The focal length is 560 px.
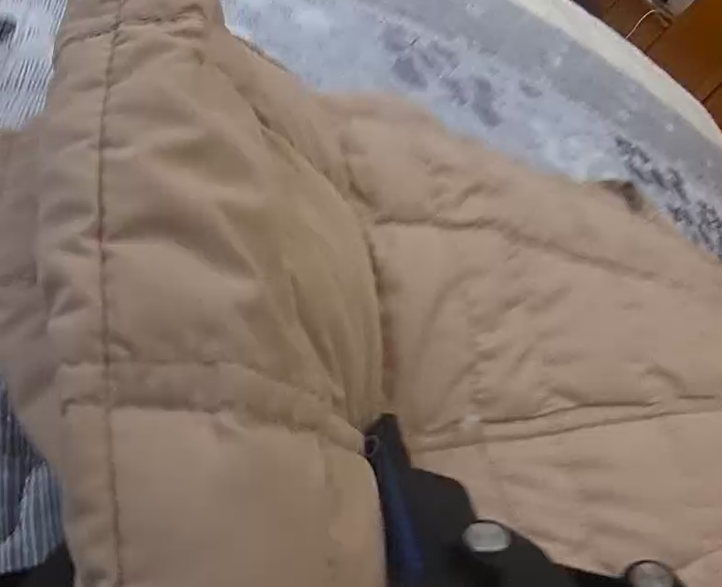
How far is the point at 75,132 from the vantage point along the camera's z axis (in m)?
0.073

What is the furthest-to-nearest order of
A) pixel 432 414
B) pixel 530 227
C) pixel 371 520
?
1. pixel 530 227
2. pixel 432 414
3. pixel 371 520

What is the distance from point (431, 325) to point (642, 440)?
10.0 centimetres

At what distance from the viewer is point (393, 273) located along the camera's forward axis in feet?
0.515

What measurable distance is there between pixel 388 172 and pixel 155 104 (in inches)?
4.20

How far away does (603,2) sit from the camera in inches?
82.90

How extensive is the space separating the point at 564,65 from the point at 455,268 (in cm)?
34.5

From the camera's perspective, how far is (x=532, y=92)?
13.71 inches

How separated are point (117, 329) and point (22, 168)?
74 mm

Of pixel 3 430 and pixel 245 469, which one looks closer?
pixel 245 469

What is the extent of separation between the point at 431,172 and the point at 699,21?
2237 millimetres

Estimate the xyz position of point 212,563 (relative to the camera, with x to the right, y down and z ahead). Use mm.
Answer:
(-15, 29, 54)

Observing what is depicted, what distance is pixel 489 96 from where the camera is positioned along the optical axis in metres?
0.308

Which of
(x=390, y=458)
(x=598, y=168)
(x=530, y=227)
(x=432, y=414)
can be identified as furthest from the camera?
(x=598, y=168)

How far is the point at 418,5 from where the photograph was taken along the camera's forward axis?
336 millimetres

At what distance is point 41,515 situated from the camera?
0.098 meters

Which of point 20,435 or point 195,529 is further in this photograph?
point 20,435

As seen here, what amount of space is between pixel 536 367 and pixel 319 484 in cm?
12.2

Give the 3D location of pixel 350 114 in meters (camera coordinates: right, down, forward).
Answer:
(-0.003, -0.060, 0.182)

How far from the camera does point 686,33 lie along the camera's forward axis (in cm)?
174.9

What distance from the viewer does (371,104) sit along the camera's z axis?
0.632 feet

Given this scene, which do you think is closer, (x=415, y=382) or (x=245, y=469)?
(x=245, y=469)

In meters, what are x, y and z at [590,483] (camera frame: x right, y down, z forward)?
(0.075, 0.060, 0.163)
